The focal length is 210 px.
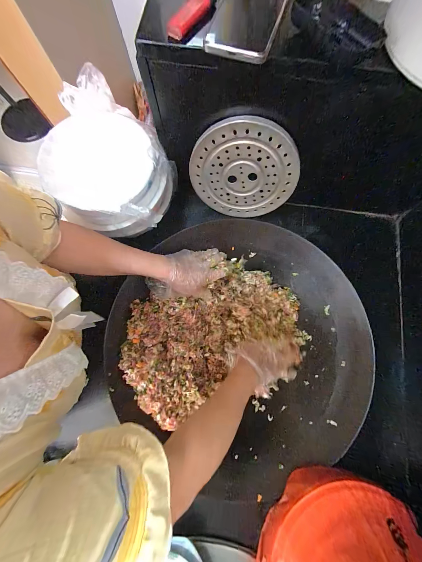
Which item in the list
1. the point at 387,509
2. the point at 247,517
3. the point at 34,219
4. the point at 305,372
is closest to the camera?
the point at 34,219

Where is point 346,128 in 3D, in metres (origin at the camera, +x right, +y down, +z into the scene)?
(0.208, -0.234, 0.329)

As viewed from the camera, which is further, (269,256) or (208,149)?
(269,256)

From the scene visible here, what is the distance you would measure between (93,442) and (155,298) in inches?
11.38

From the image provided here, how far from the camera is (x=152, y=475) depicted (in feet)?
0.738

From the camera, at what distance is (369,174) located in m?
0.371

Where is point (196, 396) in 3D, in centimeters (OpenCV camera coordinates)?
(-2.9, 24.0, 44.4)

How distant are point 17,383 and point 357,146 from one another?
54.1 cm

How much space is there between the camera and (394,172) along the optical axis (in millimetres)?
351

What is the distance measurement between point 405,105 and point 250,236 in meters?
0.319

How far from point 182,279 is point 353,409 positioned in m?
0.436

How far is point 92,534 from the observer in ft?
0.563

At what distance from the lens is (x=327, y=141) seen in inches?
13.98

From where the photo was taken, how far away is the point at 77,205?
354 mm

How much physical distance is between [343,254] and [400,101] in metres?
0.267

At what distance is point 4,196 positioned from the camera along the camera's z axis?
271 millimetres

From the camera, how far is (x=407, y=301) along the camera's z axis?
1.404 ft

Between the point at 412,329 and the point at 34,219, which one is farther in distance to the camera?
the point at 412,329

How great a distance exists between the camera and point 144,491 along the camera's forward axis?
0.212 meters

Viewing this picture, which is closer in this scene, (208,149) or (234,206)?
(208,149)

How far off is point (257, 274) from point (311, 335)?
0.652 feet

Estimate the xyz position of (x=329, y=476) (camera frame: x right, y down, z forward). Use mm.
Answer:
(199, 328, 359)

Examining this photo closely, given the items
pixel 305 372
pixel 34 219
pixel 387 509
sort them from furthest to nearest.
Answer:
pixel 305 372
pixel 387 509
pixel 34 219
